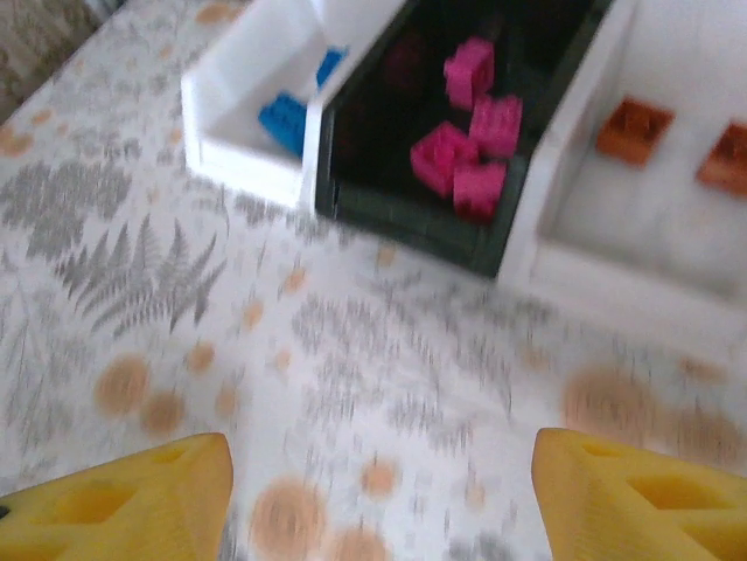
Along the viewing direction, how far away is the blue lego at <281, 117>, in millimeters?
The depth of the blue lego at <281, 117> is 348mm.

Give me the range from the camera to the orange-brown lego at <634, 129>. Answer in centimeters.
From the viewpoint of this photo, the orange-brown lego at <634, 129> is 26.8cm away.

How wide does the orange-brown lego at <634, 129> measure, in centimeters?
From the image, the width of the orange-brown lego at <634, 129> is estimated at 3.2cm.

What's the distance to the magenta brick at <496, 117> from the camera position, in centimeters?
The z-distance from the camera to the magenta brick at <496, 117> is 29.9cm.

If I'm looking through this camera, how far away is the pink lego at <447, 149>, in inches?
Along the camera's viewing axis, the pink lego at <447, 149> is 11.5in out.

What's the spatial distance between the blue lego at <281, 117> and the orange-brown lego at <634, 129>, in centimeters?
The blue lego at <281, 117> and the orange-brown lego at <634, 129> are 24.2cm apart.

